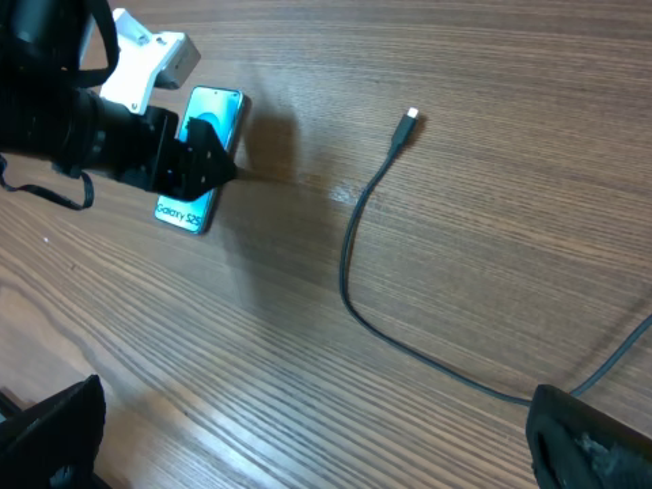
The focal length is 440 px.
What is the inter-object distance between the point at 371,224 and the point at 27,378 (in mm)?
462

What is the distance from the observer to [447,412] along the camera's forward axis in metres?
0.32

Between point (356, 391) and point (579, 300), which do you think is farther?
point (356, 391)

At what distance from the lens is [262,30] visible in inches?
17.03

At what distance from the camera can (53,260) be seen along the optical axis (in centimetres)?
52.4

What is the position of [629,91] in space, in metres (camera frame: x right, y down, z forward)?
(0.201, -0.101, 0.294)

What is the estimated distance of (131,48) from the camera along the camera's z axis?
1.141ft

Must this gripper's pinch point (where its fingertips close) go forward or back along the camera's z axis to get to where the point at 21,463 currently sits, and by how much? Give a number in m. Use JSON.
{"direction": "back", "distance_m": 0.027}

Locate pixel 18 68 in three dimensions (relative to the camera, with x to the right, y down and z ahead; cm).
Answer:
(-18.2, -10.4, 25.4)

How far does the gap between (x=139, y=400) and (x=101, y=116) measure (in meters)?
0.28

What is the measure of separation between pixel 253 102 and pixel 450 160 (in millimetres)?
201

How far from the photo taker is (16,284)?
549 mm

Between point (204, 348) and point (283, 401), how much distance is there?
95mm

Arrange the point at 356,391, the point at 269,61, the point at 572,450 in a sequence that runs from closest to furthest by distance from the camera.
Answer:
1. the point at 572,450
2. the point at 356,391
3. the point at 269,61

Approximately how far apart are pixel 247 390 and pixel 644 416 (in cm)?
28.8

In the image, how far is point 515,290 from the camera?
1.009 feet

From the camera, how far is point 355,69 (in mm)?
383

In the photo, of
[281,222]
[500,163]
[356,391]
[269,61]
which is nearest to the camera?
[500,163]

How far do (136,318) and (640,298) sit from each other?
43.4cm

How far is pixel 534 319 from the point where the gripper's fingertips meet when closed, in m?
0.25

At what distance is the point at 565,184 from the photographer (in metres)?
0.30

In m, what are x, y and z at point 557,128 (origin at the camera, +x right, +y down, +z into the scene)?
(0.162, -0.081, 0.309)

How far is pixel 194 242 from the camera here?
0.43 metres

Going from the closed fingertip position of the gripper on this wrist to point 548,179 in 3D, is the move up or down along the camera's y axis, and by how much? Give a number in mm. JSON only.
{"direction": "up", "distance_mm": 79}

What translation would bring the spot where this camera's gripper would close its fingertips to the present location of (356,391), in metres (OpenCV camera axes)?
(0.026, 0.081, 0.251)

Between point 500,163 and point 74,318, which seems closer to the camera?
point 500,163

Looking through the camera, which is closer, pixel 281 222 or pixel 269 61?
pixel 281 222
